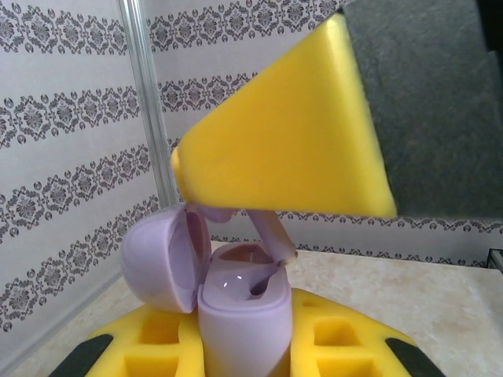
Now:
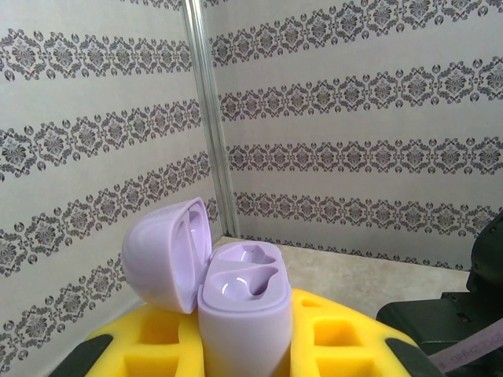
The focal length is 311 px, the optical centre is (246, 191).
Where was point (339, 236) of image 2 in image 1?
[287, 230]
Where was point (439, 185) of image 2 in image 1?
hidden
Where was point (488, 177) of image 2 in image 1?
hidden
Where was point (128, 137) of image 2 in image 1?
[51, 126]
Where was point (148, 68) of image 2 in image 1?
[75, 48]
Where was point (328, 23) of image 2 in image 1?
[275, 11]
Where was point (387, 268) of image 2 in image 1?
[335, 261]
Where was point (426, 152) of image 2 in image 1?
hidden
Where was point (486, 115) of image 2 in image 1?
hidden
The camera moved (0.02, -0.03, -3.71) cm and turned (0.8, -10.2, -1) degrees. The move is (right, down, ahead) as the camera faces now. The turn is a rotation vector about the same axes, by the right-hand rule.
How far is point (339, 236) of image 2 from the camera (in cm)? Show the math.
Match in image 1: (287, 230)
Lens distortion: small
With the camera's turn undone = (287, 230) rotated by (-0.8, 10.2, 1) degrees = (345, 237)
Disparity in x = 345 - 339 = 6 px, too small to triangulate
Depth by eye ≈ 75.7 cm
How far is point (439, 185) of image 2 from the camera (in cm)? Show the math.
Match in image 1: hidden, so can't triangulate
Depth by eye ≈ 60.9 cm
